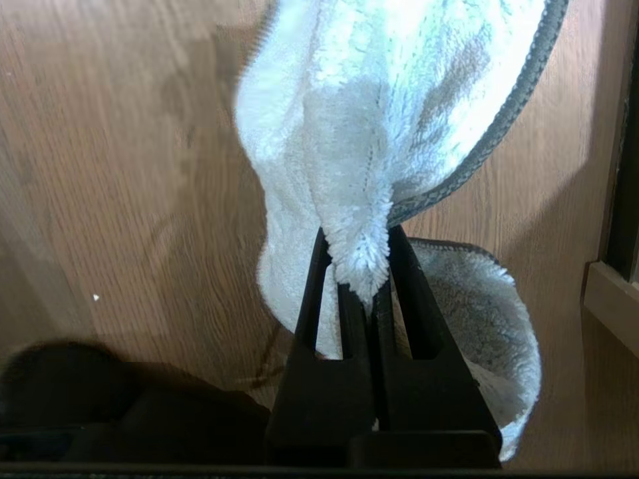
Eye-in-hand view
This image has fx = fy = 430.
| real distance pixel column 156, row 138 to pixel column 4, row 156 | 6 inches |
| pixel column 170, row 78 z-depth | 16 inches |
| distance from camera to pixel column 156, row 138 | 17 inches |
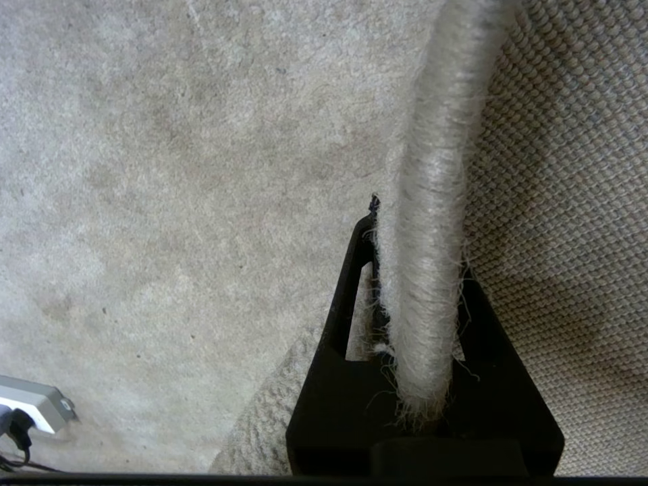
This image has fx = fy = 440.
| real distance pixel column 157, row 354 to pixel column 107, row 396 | 6 inches |
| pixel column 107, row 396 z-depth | 21 inches |
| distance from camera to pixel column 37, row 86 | 13 inches |
